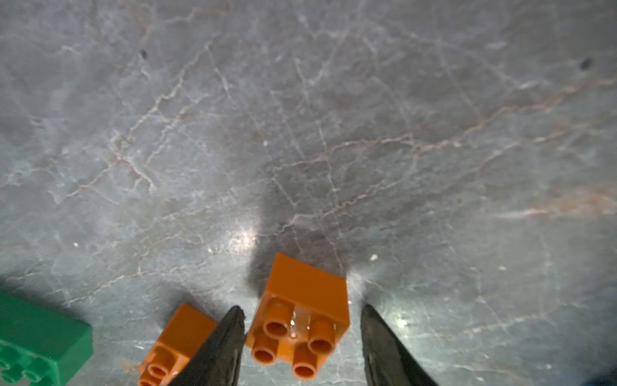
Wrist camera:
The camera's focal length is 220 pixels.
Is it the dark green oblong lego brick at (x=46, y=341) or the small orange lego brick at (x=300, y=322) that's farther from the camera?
The dark green oblong lego brick is the farther one.
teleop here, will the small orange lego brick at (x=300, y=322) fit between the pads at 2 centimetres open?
no
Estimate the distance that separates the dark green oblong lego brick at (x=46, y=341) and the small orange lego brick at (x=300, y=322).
Somewhere around 14.8 centimetres.
